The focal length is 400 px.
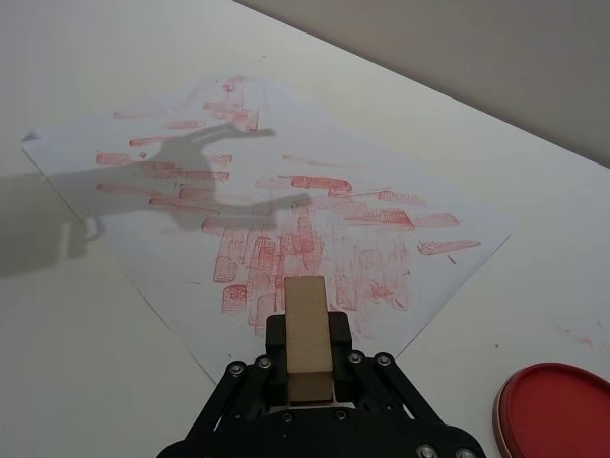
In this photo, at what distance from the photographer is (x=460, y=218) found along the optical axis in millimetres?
258

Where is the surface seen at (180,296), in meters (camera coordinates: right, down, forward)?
(-0.064, 0.034, 0.203)

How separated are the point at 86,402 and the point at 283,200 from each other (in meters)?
0.152

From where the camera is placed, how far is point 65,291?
0.200m

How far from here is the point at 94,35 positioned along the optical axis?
16.43 inches

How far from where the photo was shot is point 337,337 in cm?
15.3

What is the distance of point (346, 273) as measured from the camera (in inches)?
8.69

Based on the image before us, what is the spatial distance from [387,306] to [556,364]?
78mm

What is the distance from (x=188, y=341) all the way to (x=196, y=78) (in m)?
0.266

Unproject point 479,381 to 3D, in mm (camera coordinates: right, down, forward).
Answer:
(80, 70, 183)

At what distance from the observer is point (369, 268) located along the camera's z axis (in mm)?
224

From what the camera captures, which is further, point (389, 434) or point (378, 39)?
point (378, 39)

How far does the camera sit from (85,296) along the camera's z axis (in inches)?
7.81

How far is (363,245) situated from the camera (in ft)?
0.775

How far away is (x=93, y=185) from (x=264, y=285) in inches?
5.46

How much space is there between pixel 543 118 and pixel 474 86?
0.216 ft

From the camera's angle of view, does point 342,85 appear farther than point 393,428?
Yes

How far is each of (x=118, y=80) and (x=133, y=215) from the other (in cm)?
18.1

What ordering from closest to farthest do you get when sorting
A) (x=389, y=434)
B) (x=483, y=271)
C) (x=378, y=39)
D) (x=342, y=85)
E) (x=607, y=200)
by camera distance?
(x=389, y=434), (x=483, y=271), (x=607, y=200), (x=342, y=85), (x=378, y=39)

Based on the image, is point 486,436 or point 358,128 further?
point 358,128

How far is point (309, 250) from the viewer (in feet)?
0.756

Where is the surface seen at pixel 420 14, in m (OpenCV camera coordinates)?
(0.108, -0.201, 0.370)

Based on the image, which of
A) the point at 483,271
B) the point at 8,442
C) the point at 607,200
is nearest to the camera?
the point at 8,442
